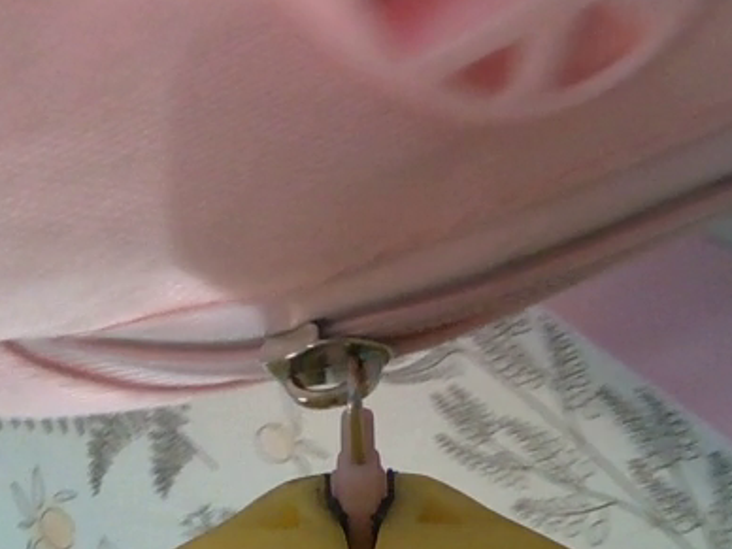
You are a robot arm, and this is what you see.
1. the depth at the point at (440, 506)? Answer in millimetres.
It's 83 mm away.
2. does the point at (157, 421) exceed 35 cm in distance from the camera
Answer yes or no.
no
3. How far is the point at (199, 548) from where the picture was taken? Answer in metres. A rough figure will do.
It's about 0.07 m away.
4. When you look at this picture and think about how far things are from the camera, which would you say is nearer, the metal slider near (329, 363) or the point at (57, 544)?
It looks like the metal slider near (329, 363) is nearer.
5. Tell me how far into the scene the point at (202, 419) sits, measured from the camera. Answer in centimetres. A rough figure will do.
Around 16 cm.
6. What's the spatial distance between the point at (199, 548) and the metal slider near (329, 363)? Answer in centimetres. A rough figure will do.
Estimated: 3 cm.
